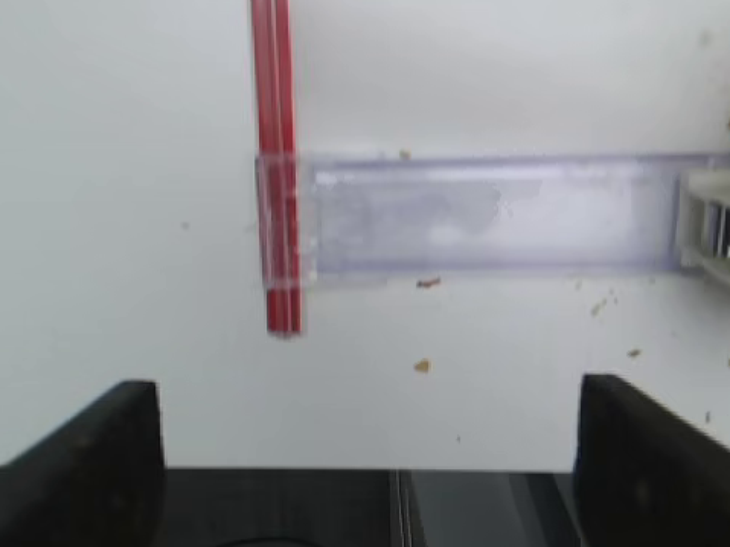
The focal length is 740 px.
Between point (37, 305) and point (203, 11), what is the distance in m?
0.105

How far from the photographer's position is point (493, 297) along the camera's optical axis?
22.9 centimetres

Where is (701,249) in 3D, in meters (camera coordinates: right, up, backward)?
(0.092, 0.007, -0.205)

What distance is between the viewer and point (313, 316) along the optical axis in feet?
0.764

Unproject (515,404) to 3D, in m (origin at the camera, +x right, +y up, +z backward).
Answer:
(0.048, -0.042, -0.240)

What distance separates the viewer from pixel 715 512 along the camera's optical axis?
7.8 centimetres

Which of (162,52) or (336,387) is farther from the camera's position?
(336,387)

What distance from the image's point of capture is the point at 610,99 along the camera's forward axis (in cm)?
21.0

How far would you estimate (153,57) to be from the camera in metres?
0.210

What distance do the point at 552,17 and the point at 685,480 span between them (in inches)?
5.95

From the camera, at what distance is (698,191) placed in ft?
0.675

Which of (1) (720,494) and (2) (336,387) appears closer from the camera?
(1) (720,494)

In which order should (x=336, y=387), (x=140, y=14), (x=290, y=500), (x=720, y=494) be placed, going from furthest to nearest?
(x=290, y=500) → (x=336, y=387) → (x=140, y=14) → (x=720, y=494)

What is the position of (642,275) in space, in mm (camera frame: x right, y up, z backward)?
(83, 0, -226)

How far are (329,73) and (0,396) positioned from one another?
0.149 metres

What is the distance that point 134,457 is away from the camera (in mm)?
107

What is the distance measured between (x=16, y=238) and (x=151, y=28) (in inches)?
3.02

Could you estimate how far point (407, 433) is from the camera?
0.245m

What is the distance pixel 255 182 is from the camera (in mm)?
220

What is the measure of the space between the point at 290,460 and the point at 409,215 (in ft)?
0.302

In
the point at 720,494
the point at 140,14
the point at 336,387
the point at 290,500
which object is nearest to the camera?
the point at 720,494

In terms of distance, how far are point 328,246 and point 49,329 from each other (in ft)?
0.305

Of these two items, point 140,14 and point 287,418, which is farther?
point 287,418
